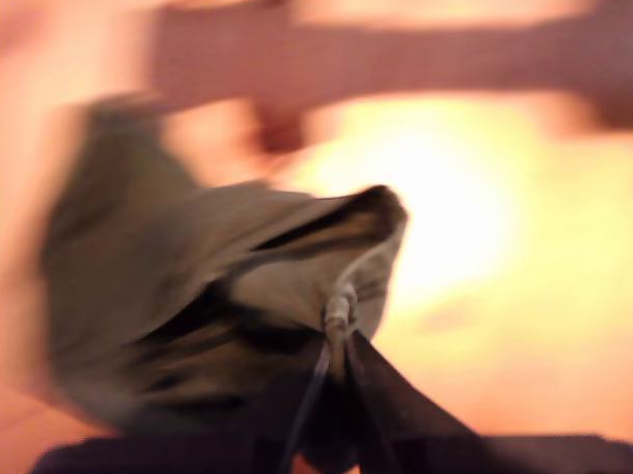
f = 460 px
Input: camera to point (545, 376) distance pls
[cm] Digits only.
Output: 30.8
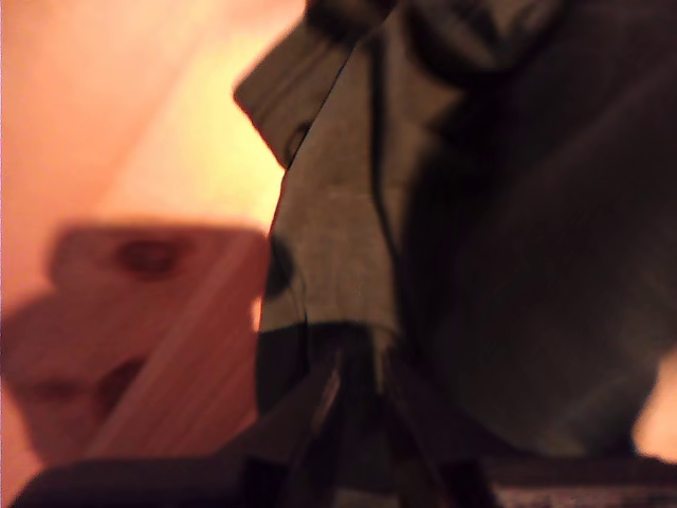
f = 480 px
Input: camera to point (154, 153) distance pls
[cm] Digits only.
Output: 18.0
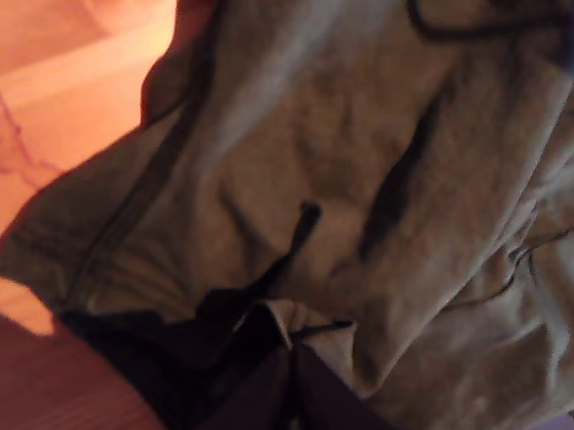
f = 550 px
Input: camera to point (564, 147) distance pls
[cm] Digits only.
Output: 17.9
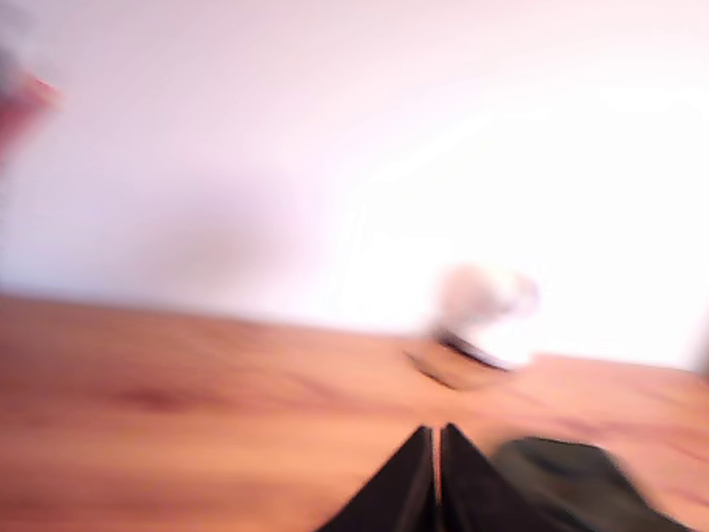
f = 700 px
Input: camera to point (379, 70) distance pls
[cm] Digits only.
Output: 76.1
